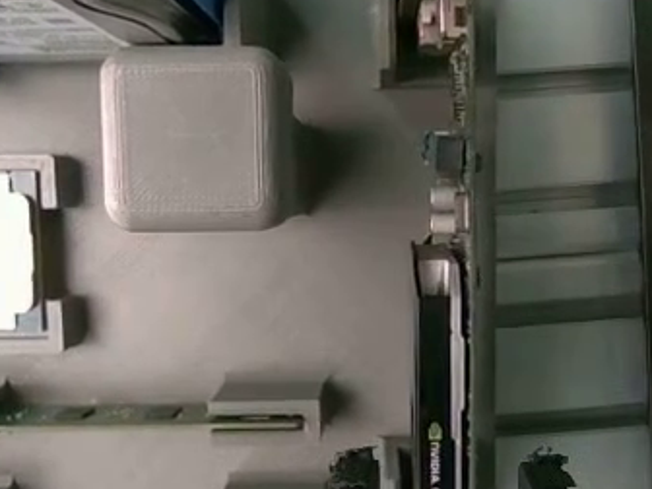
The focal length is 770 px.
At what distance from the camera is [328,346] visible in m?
0.265

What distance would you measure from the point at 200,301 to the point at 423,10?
0.126m

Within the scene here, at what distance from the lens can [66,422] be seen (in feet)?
0.819

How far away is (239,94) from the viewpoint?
121 millimetres

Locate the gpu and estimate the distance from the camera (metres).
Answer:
[439, 367], 0.188 metres

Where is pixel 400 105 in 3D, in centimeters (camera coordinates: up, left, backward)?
(4.7, -2.6, -25.8)

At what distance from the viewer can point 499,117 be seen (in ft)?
0.851

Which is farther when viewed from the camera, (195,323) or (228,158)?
(195,323)

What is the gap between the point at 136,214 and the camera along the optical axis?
0.409 feet

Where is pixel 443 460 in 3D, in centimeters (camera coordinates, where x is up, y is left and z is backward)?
(-5.5, -3.0, -19.0)

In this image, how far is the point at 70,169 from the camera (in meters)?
0.268

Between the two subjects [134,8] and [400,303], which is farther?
[400,303]

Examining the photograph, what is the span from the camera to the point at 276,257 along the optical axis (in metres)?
0.264

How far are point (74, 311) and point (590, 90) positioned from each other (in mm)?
192

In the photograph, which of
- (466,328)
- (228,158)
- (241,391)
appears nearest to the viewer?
(228,158)

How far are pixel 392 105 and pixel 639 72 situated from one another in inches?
3.20

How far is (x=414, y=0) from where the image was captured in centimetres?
19.8

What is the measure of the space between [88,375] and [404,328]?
0.362ft
